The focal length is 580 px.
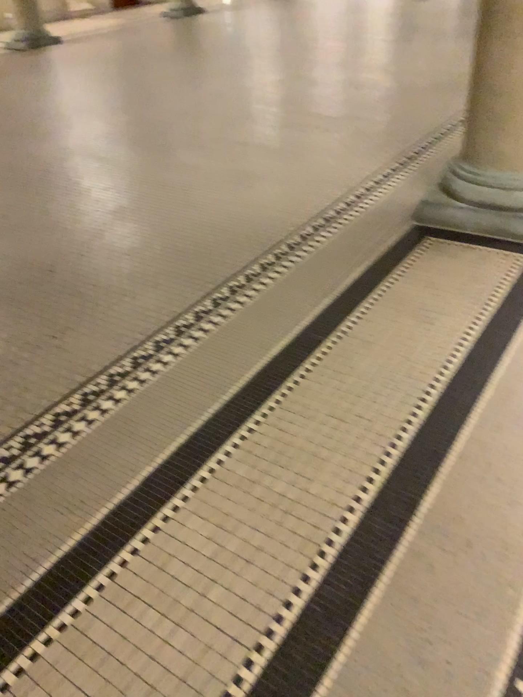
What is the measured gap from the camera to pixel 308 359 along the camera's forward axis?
2.14 m

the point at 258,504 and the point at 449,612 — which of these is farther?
the point at 258,504

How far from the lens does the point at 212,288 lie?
264cm

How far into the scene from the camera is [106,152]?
179 inches

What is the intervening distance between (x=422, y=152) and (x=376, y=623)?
3360 mm

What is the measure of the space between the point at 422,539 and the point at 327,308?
1.16 metres

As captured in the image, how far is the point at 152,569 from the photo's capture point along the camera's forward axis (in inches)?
57.2

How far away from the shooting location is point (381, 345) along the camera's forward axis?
85.6 inches

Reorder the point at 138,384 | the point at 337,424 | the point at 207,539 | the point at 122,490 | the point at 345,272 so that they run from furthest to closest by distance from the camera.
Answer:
the point at 345,272 → the point at 138,384 → the point at 337,424 → the point at 122,490 → the point at 207,539

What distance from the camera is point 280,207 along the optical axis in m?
3.40

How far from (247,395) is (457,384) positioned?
0.71 metres

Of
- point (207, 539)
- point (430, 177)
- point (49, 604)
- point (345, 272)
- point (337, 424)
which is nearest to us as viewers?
point (49, 604)

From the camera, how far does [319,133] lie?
4598 mm

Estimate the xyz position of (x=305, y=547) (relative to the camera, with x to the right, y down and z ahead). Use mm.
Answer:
(114, 527, 1477)

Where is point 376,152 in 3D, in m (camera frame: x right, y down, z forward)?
(0.82, -1.34, 4.10)

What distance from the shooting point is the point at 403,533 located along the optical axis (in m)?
1.48

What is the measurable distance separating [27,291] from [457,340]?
194 cm

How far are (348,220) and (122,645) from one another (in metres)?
2.43

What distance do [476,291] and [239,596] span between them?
1.67 metres

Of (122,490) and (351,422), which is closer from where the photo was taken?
(122,490)

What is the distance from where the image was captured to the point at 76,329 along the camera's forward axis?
242 cm

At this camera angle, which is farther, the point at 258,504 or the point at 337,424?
the point at 337,424

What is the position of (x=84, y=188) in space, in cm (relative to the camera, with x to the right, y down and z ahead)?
(-118, -103, 389)
